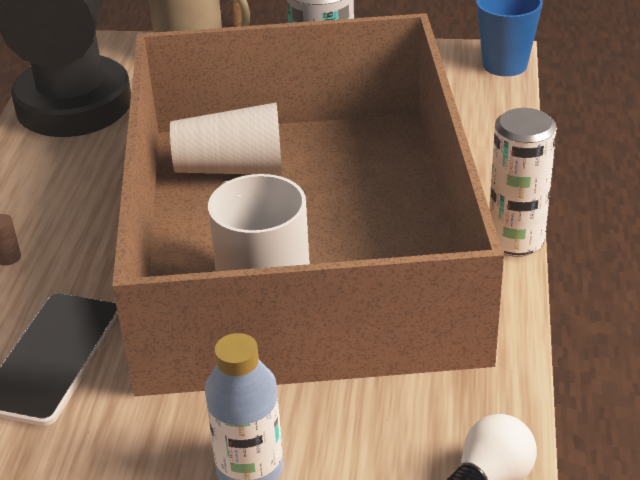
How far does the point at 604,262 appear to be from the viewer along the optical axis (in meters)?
2.036

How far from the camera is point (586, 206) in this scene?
7.103 feet

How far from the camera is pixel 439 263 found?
0.893 m

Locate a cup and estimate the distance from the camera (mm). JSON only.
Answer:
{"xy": [507, 34], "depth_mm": 1290}

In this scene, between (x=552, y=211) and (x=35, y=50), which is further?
(x=552, y=211)

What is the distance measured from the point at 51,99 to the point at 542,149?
555mm

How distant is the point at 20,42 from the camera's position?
47.35 inches

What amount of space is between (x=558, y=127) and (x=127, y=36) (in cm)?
118.4

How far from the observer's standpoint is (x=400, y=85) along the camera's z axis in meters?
1.248

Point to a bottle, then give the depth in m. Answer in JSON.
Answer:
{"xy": [243, 412], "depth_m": 0.819}

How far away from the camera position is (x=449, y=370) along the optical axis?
38.02 inches

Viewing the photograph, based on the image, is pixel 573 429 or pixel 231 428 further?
pixel 573 429

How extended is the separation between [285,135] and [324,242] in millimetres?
191

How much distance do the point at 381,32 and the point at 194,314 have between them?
0.438m

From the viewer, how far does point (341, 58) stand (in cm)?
122.2

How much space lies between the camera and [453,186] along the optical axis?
1067mm

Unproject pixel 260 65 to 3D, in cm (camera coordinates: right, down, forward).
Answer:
(-6.2, -18.3, 122.0)

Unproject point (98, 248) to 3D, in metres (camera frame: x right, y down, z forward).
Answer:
(-0.212, 0.008, 1.112)

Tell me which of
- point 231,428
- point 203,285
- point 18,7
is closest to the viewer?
point 231,428
